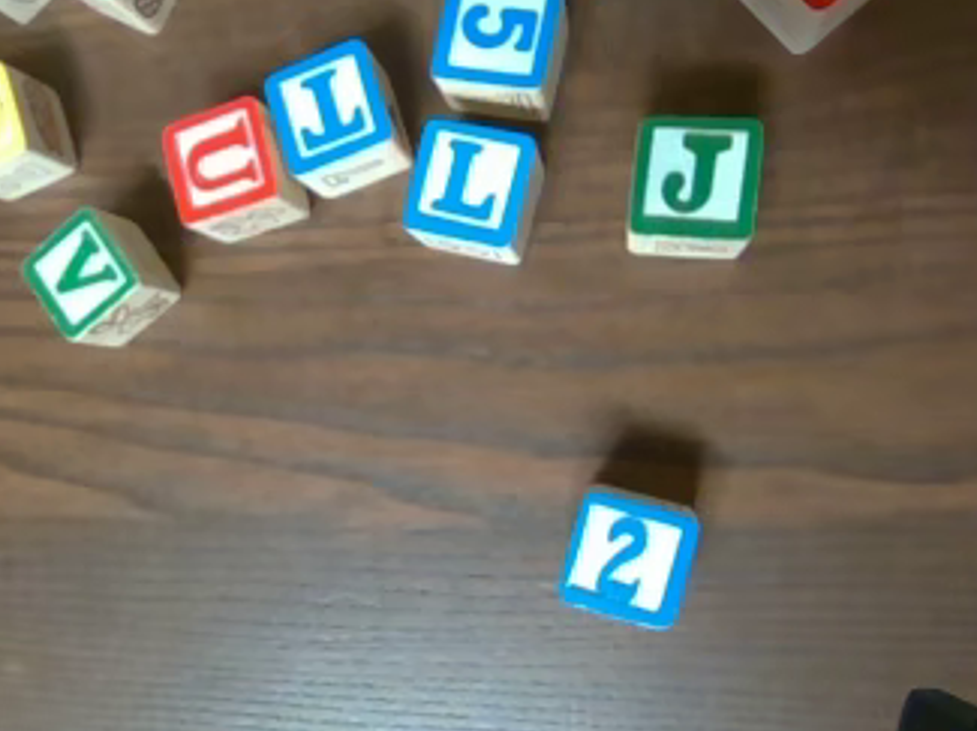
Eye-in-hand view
Would you say the red-printed block near (235,191) is wider than 6.1 cm? (yes/no)
=> No.
To be horizontally centred in the wrist-camera photo, does the red-printed block near (235,191) need to move right or left?
=> right
